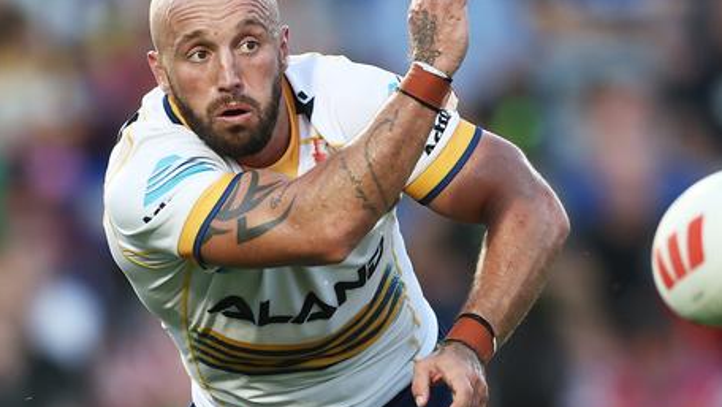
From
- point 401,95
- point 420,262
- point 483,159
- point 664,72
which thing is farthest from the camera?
point 664,72

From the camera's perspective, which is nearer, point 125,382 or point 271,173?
point 271,173

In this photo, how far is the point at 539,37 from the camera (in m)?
25.6

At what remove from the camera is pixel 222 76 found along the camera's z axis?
11282 millimetres

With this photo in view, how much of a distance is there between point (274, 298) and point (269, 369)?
0.44 m

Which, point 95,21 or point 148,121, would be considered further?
point 95,21

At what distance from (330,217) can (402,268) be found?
2.31 metres

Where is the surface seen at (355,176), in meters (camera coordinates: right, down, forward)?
(-0.02, -0.07, 10.50)

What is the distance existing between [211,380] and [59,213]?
10080 mm

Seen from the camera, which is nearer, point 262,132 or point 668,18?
point 262,132

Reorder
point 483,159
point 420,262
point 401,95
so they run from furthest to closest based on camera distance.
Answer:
point 420,262 > point 483,159 > point 401,95

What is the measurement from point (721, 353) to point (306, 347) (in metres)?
10.2

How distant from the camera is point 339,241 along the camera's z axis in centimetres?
1060

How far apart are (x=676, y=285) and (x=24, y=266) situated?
26.9 ft

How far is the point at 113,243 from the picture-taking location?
12.0m

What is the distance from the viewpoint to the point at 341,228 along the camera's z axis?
10579mm

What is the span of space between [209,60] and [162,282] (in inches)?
38.1

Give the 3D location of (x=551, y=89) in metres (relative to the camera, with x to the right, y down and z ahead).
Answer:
(1.24, -0.74, 24.72)

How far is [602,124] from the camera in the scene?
23.4 meters

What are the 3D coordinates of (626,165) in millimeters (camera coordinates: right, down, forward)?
(1586, -227, 22771)

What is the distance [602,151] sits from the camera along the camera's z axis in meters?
23.1

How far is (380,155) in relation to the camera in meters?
10.5

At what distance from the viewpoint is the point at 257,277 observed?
1196 centimetres
